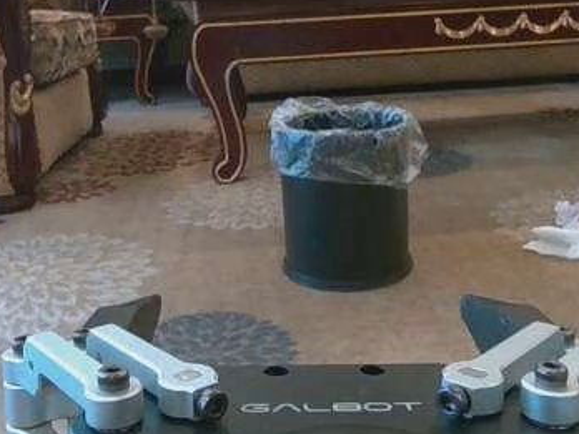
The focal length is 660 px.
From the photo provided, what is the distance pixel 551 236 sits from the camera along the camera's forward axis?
1205 mm

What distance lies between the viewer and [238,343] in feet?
3.094

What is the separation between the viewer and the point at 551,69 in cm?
290.7

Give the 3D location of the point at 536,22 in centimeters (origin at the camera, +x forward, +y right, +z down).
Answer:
(163.8, 62.9, -49.5)

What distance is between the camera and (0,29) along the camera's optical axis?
1.449 m

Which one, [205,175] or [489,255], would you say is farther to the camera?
[205,175]

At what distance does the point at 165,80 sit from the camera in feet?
11.120

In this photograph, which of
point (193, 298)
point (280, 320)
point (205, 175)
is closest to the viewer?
point (280, 320)

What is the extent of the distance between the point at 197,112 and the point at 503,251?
5.827ft

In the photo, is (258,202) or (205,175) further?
(205,175)

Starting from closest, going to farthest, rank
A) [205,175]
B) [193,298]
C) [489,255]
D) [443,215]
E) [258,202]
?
[193,298] < [489,255] < [443,215] < [258,202] < [205,175]

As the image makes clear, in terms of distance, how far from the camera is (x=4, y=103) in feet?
4.835

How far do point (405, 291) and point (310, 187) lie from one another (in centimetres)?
22.8

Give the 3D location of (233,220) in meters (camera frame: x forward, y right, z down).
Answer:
(1.435, -0.121, 0.006)

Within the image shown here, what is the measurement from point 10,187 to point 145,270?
523 mm

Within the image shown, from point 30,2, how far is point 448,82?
1.772 meters

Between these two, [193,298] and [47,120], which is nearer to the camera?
[193,298]

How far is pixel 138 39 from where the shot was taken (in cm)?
282.3

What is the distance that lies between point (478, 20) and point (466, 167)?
38.0 centimetres

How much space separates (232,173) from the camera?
171.2cm

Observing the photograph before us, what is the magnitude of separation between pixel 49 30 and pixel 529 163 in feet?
4.281

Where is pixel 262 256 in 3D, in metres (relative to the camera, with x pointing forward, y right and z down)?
(1.245, -0.052, 0.073)

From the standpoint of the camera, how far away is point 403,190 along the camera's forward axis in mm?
1068
